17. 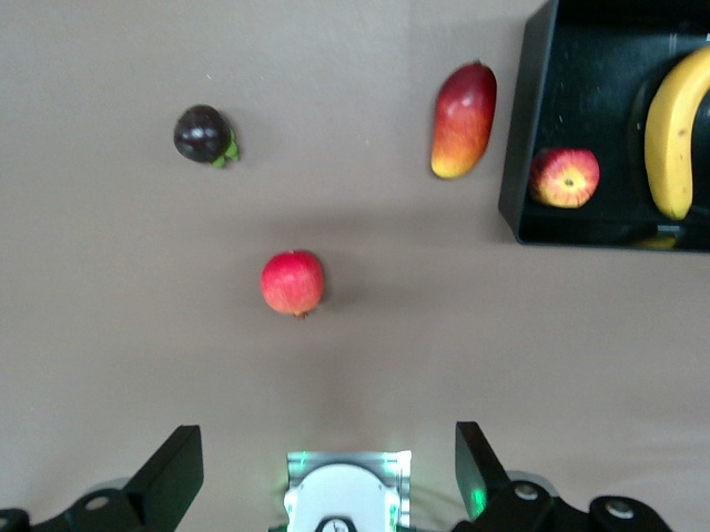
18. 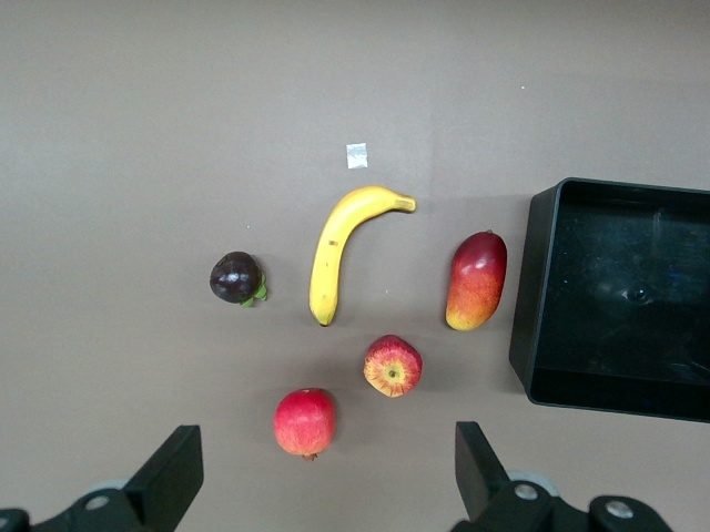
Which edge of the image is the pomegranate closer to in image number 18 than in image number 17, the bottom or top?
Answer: Bottom
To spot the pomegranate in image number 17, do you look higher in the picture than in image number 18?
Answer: Yes
